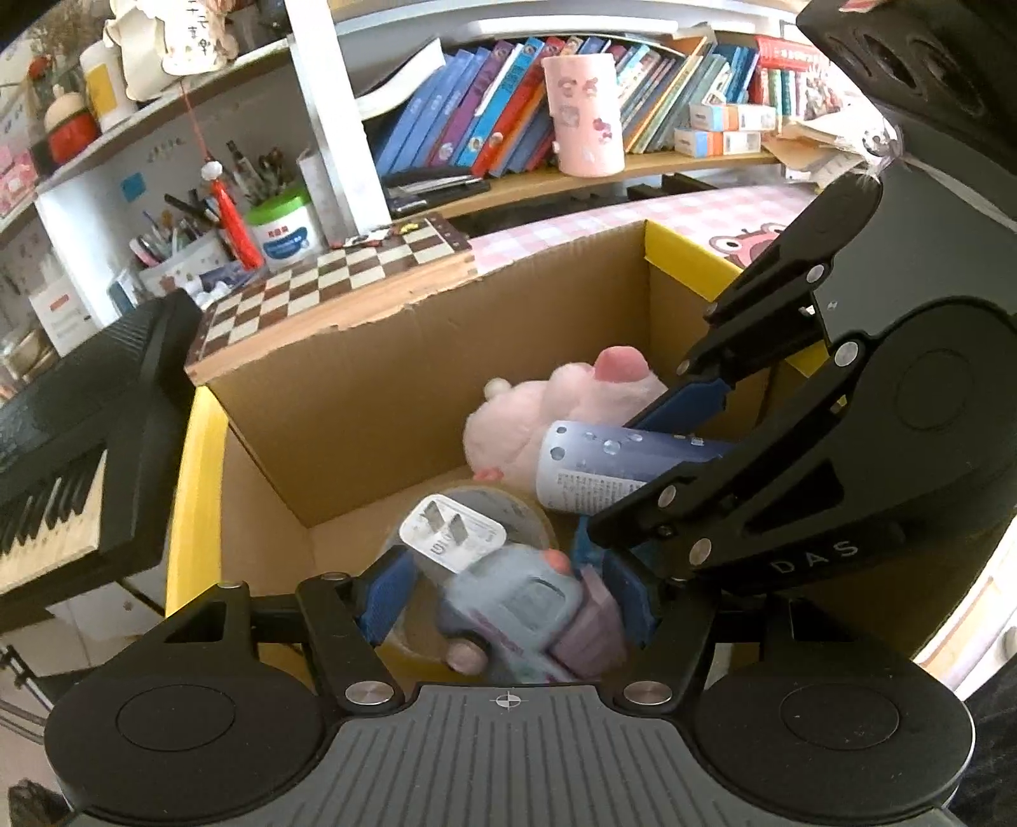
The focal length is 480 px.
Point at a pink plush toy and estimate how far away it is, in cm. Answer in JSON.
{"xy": [503, 434], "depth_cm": 20.5}
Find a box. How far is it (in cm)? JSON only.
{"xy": [690, 142], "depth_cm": 54.6}
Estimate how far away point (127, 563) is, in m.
0.277
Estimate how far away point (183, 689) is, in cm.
5.1
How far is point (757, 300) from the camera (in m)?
0.139
